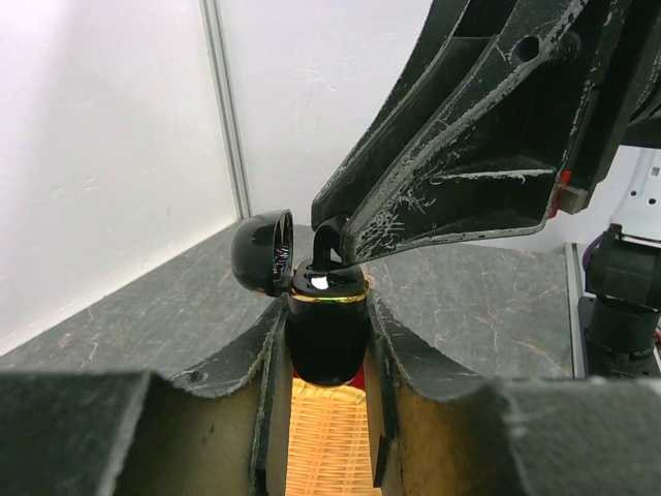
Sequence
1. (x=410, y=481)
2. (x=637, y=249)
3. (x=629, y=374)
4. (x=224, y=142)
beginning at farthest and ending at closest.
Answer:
(x=224, y=142), (x=629, y=374), (x=637, y=249), (x=410, y=481)

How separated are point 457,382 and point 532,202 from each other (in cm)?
10.5

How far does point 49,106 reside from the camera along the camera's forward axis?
1.982 ft

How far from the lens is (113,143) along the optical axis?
2.311ft

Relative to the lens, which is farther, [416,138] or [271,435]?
[416,138]

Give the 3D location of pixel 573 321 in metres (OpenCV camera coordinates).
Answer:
(0.316, 0.096, 0.534)

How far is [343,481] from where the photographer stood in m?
0.34

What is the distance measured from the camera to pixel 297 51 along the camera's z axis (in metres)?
0.82

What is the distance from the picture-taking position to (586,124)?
142 millimetres

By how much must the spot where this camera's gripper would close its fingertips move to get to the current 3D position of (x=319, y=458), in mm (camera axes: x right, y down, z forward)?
(-13, 170, 215)

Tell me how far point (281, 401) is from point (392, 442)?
1.08 inches

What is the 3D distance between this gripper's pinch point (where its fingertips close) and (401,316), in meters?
0.45

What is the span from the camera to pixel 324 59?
31.51 inches

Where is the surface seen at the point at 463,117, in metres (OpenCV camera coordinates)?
(0.039, -0.040, 0.123)

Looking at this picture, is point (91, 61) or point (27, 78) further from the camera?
point (91, 61)

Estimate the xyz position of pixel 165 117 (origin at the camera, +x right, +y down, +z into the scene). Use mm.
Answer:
(-338, -262, 796)

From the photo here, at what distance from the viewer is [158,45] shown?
0.76 metres

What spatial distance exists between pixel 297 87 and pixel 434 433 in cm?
88.1

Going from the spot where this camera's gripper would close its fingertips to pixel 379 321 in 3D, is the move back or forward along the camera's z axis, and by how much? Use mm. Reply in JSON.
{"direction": "back", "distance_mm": 36}

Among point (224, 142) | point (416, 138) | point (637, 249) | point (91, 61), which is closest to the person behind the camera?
point (416, 138)

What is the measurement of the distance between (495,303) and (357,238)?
0.52 metres

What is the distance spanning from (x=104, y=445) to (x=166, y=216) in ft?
2.86

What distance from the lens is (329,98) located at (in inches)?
32.60

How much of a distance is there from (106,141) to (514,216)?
0.73 metres

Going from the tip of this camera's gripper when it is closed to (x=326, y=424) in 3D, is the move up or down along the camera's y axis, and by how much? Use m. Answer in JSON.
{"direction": "down", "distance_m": 0.152}

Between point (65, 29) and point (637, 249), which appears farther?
point (65, 29)

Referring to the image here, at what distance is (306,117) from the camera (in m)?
0.87
